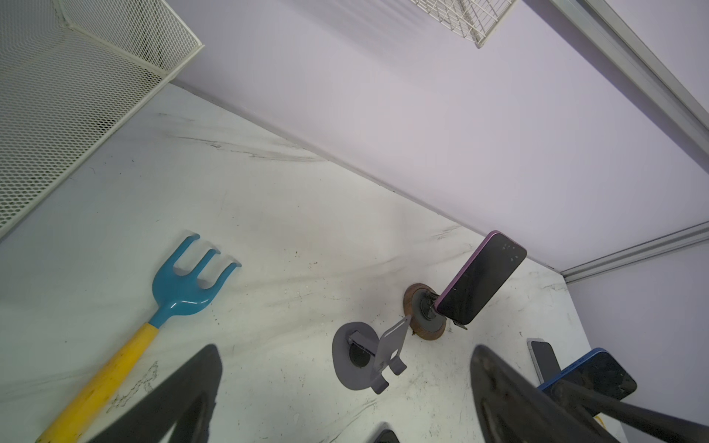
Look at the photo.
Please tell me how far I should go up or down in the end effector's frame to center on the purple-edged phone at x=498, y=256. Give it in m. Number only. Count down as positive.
0.122
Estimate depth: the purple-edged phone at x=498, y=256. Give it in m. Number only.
0.362
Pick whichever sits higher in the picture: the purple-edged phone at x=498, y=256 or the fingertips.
the purple-edged phone at x=498, y=256
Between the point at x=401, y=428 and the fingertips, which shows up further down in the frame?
the point at x=401, y=428
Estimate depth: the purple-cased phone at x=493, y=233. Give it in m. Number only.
0.352
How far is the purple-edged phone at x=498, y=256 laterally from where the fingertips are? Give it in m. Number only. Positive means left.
-0.218
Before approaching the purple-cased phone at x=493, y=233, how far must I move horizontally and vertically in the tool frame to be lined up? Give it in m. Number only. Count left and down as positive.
(-0.205, 0.089)
